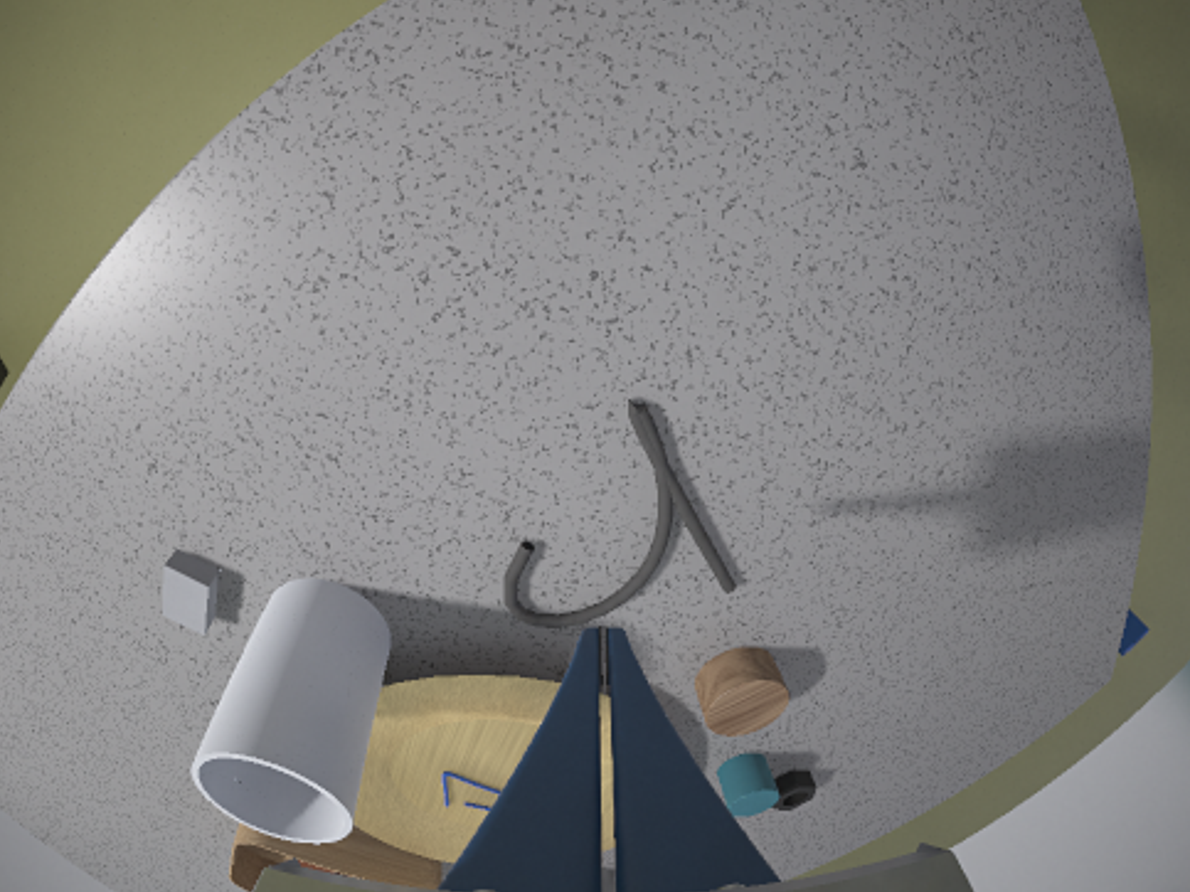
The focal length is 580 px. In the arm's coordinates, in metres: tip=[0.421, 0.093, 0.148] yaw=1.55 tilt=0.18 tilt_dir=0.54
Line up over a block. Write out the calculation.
Block: at (190, 592)
Going straight down, the gripper lands at: (579, 489)
Offset right in the picture ≈ -0.196 m
Offset up in the picture ≈ -0.039 m
Picture right, in the arm's axes = (cos(yaw), sin(yaw)) = (cos(1.55), sin(1.55)) = (0.021, 1.000)
Picture up, in the arm's axes = (-sin(yaw), cos(yaw)) = (-1.000, 0.021)
Move = offset right · picture right + offset up · picture up = -0.196 · (0.021, 1.000) + (-0.039) · (-1.000, 0.021) = (0.035, -0.197) m
Target = tip + move = (0.421, 0.093) + (0.035, -0.197) = (0.456, -0.104) m
Length of the move = √(0.035² + (-0.197)²) = 0.200 m
Lined up before the move (within 0.02 m)? 0.200 ≥ 0.02, so no
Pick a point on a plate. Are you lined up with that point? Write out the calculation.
Plate: at (461, 745)
Going straight down, the gripper lands at: (579, 489)
Offset right in the picture ≈ -0.077 m
Offset up in the picture ≈ -0.169 m
Picture right, in the arm's axes = (cos(yaw), sin(yaw)) = (cos(1.55), sin(1.55)) = (0.021, 1.000)
Picture up, in the arm's axes = (-sin(yaw), cos(yaw)) = (-1.000, 0.021)
Move = offset right · picture right + offset up · picture up = -0.077 · (0.021, 1.000) + (-0.169) · (-1.000, 0.021) = (0.167, -0.081) m
Target = tip + move = (0.421, 0.093) + (0.167, -0.081) = (0.588, 0.012) m
Length of the move = √(0.167² + (-0.081)²) = 0.186 m
Lined up (within 0.02 m)? 0.186 ≥ 0.02, so no
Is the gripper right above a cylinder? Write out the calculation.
Cylinder: at (740, 691)
Going straight down, the gripper lands at: (579, 489)
Offset right in the picture ≈ 0.076 m
Offset up in the picture ≈ -0.112 m
Picture right, in the arm's axes = (cos(yaw), sin(yaw)) = (cos(1.55), sin(1.55)) = (0.021, 1.000)
Picture up, in the arm's axes = (-sin(yaw), cos(yaw)) = (-1.000, 0.021)
Move = offset right · picture right + offset up · picture up = 0.076 · (0.021, 1.000) + (-0.112) · (-1.000, 0.021) = (0.114, 0.074) m
Target = tip + move = (0.421, 0.093) + (0.114, 0.074) = (0.535, 0.167) m
Length of the move = √(0.114² + 0.074²) = 0.136 m
Lined up (within 0.02 m)? 0.136 ≥ 0.02, so no
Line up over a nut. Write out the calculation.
Nut: at (792, 784)
Going straight down, the gripper lands at: (579, 489)
Offset right in the picture ≈ 0.143 m
Offset up in the picture ≈ -0.256 m
Picture right, in the arm's axes = (cos(yaw), sin(yaw)) = (cos(1.55), sin(1.55)) = (0.021, 1.000)
Picture up, in the arm's axes = (-sin(yaw), cos(yaw)) = (-1.000, 0.021)
Move = offset right · picture right + offset up · picture up = 0.143 · (0.021, 1.000) + (-0.256) · (-1.000, 0.021) = (0.259, 0.138) m
Target = tip + move = (0.421, 0.093) + (0.259, 0.138) = (0.680, 0.231) m
Length of the move = √(0.259² + 0.138²) = 0.293 m
Lined up before the move (within 0.02 m)? 0.293 ≥ 0.02, so no
